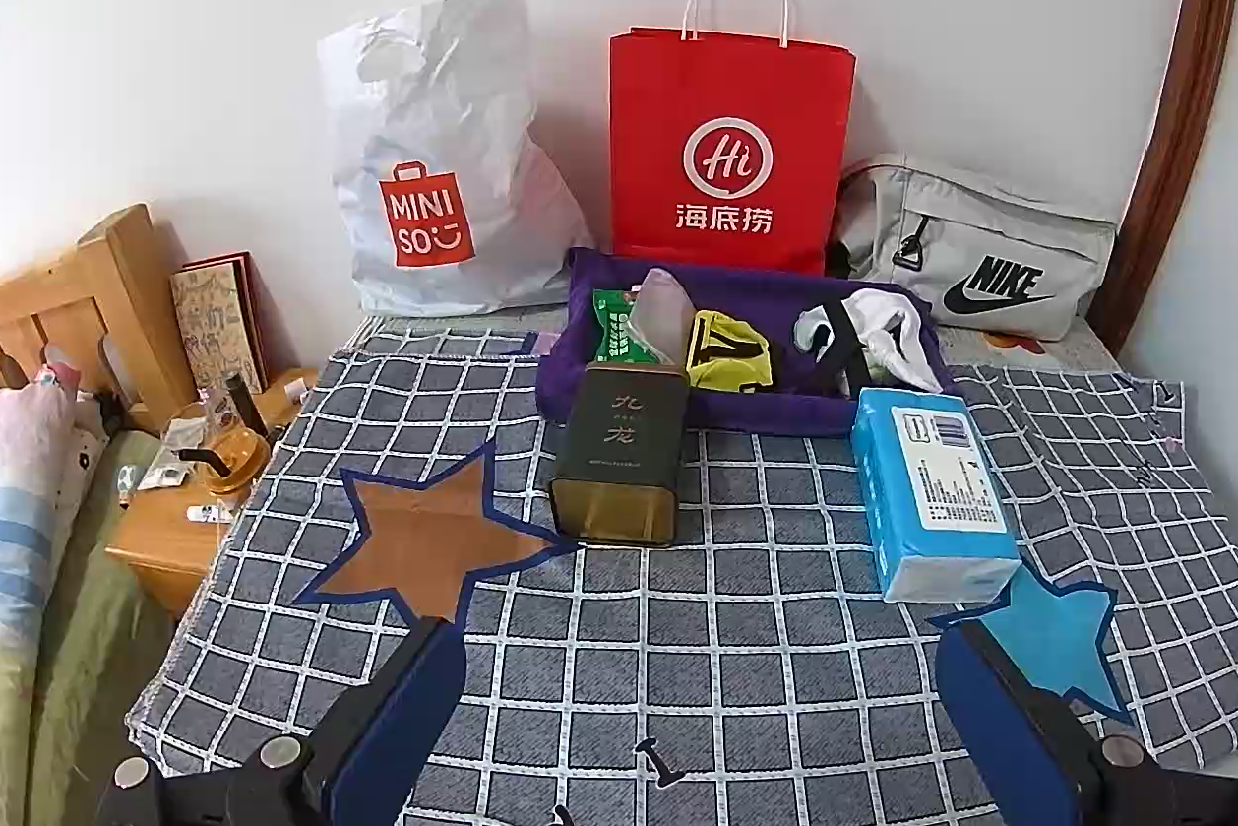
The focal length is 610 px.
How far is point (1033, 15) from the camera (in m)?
0.495
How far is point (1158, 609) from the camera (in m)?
0.375
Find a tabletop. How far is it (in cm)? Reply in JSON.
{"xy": [711, 709], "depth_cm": 32.2}
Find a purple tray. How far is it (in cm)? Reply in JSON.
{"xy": [761, 413], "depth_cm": 47.1}
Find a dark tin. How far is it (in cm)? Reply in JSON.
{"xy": [623, 453], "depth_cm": 37.5}
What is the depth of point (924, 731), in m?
0.317
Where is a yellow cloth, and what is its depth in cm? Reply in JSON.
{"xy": [726, 359], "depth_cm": 48.9}
